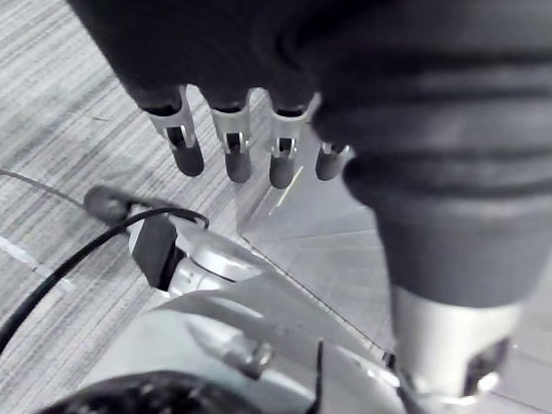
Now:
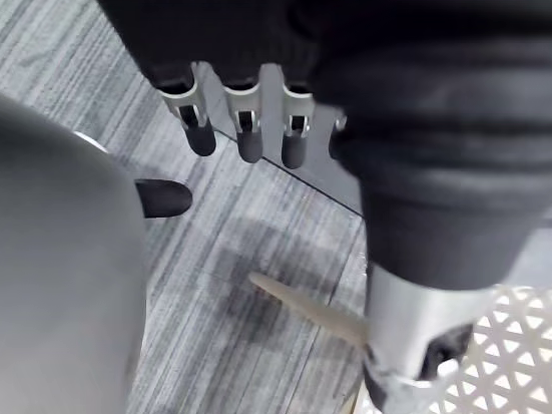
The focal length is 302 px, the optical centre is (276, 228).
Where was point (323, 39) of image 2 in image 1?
on the gripper
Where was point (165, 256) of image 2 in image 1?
hidden
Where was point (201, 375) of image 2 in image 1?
out of view
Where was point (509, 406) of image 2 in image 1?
out of view
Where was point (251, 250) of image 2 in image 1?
hidden
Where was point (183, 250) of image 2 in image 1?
hidden
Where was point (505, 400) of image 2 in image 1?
out of view
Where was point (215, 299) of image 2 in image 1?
hidden
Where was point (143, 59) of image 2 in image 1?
on the gripper
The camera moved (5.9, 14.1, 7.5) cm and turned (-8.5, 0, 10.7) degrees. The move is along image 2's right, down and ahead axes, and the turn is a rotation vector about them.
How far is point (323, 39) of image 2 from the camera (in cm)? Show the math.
Match in image 1: it moves with the camera, so can't triangulate
Depth ≈ 5.2 cm
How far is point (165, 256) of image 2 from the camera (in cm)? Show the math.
Match in image 1: hidden, so can't triangulate
Depth ≈ 54.0 cm
